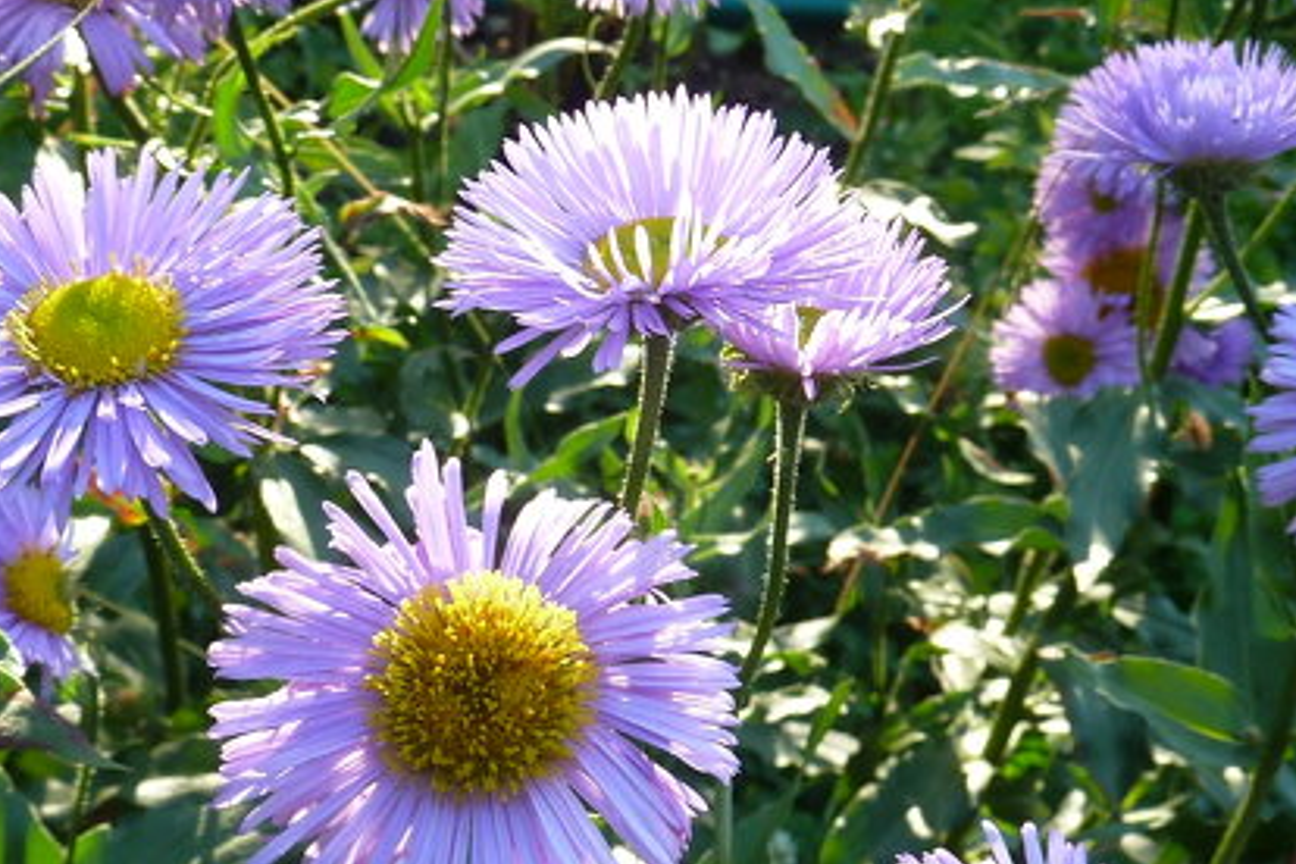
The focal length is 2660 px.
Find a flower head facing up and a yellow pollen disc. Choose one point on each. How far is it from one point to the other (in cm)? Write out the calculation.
Flower head facing up: pixel (477, 715), depth ≈ 22.9 cm
Yellow pollen disc: pixel (480, 687), depth ≈ 22.9 cm
Offset in the image plane ≈ 0.3 cm
Depth offset = 22.9 - 22.9 = 0.0 cm
Total distance = √(offset in the image plane² + depth offset²) = √(0.3² + 0.0²) = 0.3 cm
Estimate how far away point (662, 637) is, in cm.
23.2
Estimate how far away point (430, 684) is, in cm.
22.9
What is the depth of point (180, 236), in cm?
25.6
